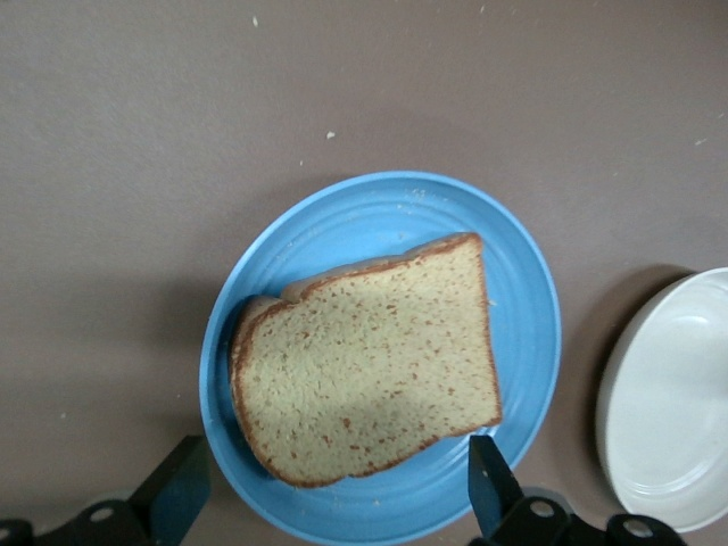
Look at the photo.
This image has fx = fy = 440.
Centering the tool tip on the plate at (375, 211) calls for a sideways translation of 1.4cm right.
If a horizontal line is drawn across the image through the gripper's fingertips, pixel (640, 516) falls below it.
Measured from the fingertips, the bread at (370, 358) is 5.8cm away.
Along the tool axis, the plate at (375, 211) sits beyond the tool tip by 7.1cm.
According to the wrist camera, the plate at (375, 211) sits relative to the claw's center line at 9.1cm up.
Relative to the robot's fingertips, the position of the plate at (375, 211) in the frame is higher.
